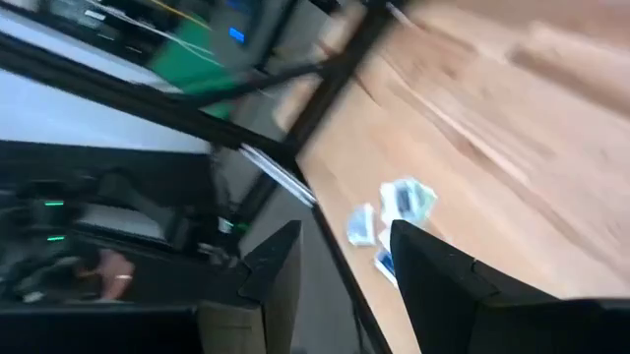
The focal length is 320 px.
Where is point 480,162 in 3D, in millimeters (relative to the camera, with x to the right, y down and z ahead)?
(171, -15, 340)

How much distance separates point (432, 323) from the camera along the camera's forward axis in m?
0.076

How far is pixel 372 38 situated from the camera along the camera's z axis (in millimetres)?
524

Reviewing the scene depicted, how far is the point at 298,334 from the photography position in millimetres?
486

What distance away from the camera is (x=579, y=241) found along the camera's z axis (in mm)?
257

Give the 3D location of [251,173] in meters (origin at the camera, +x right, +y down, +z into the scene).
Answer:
(-0.155, -0.008, 0.713)

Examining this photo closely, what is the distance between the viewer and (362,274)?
42.3 centimetres

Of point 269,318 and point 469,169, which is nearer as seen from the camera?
point 269,318

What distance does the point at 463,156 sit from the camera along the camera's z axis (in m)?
0.358

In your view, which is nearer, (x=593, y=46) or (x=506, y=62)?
(x=593, y=46)

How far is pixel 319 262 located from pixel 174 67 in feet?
9.797

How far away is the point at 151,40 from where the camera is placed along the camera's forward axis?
112.84 inches

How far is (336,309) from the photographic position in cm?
43.9

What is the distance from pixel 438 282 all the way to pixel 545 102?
0.316 meters

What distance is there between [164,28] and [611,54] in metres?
3.172

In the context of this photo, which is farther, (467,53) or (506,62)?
(467,53)

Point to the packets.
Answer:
(395, 212)

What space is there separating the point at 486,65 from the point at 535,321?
0.389m
